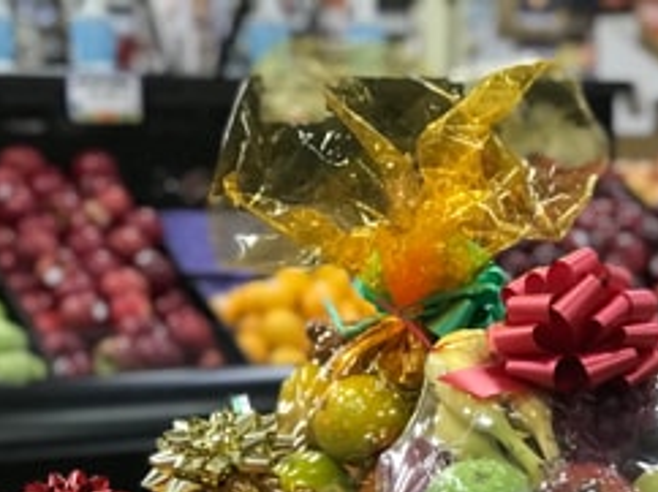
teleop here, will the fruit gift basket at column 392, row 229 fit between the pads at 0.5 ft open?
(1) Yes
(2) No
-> 2
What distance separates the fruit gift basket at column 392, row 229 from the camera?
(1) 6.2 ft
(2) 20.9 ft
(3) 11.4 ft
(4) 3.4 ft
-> 1
